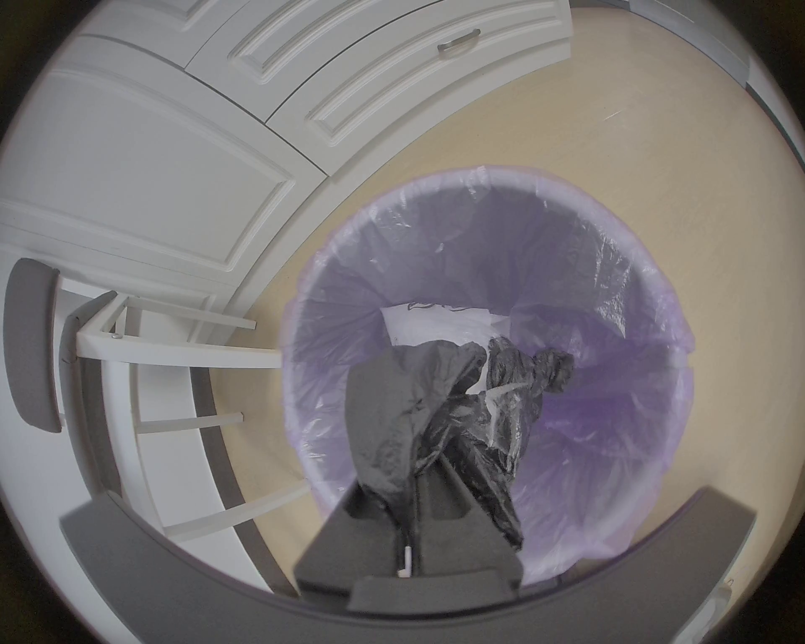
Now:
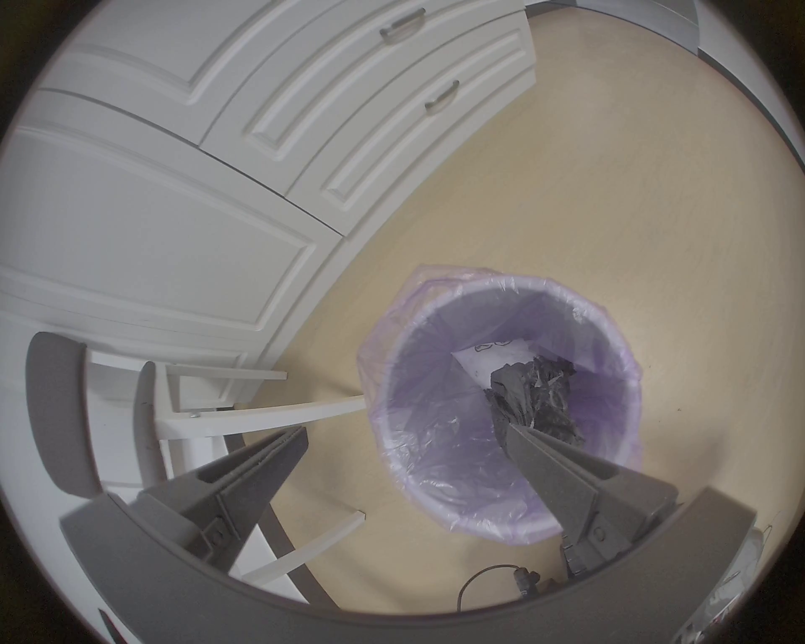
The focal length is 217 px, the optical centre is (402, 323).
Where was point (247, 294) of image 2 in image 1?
[217, 228]
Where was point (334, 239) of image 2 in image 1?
[317, 177]
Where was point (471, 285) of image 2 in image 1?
[419, 185]
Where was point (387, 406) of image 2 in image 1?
[292, 348]
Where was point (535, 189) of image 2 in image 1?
[551, 150]
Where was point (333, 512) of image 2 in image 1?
[281, 475]
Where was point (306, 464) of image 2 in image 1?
[262, 421]
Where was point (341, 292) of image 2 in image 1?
[321, 239]
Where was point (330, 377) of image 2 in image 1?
hidden
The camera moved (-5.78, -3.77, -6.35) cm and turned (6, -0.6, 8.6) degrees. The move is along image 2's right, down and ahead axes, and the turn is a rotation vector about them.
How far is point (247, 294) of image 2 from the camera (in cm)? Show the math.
In image 1: (217, 228)
Lens distortion: too large to triangulate
Depth ≈ 45.2 cm
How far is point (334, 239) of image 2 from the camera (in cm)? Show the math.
In image 1: (317, 177)
Lens distortion: too large to triangulate
Depth ≈ 49.9 cm
